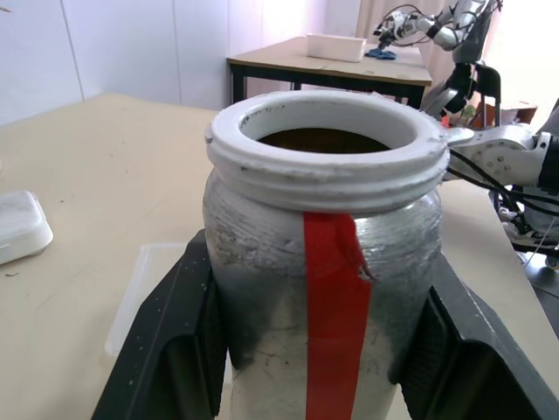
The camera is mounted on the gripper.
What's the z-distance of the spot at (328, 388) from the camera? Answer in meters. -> 0.067
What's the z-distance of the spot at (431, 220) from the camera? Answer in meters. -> 0.060
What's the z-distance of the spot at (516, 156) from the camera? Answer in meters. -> 0.351
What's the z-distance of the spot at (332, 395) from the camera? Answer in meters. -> 0.068
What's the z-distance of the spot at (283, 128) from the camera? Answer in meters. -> 0.072
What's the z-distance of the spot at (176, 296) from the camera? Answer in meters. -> 0.064
